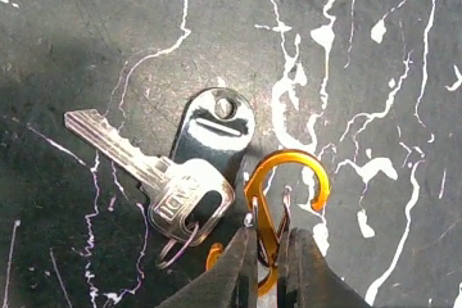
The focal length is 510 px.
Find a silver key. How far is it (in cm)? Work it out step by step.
Pixel: (175, 188)
Opposite edges: (75, 111), (216, 221)
Span in pixels = √((216 - 75)² + (221 - 111)²) = 179 px
Real span ≈ 5.1 cm
Distance from the camera = focal length × real span / span in pixels = 510 × 5.1 / 179 = 14.5 cm
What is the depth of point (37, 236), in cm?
14.1
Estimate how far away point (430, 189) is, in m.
0.19
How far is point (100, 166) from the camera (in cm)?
14.5
